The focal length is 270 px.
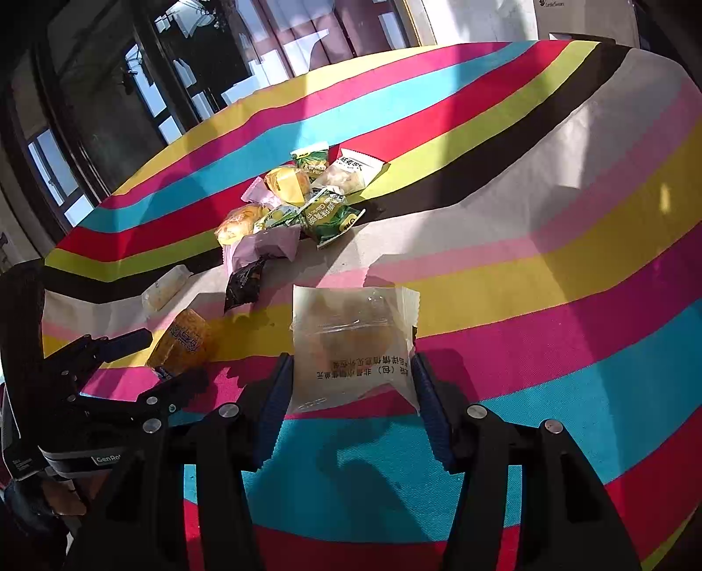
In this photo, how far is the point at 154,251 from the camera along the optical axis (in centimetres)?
36.5

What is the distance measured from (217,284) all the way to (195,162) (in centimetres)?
27.9

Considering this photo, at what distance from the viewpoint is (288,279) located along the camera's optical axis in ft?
0.738

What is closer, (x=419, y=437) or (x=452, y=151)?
(x=419, y=437)

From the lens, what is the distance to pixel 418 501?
9.0 cm

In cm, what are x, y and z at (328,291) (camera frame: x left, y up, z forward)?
(1.1, 0.0, 12.3)

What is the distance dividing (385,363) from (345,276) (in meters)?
0.109

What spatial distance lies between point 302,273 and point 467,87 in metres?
0.296

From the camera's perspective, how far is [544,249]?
15.7 cm

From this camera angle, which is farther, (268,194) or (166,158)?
(166,158)

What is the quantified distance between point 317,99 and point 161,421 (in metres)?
0.410

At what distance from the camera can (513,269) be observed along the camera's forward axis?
6.18 inches

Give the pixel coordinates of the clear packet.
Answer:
(351, 338)

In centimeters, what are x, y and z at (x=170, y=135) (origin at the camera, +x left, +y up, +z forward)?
(186.1, 160.8, 196.2)

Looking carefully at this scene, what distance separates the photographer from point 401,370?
0.343 ft

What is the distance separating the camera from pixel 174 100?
15.87 inches

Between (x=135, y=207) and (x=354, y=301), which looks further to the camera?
(x=135, y=207)

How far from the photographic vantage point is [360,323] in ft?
0.366
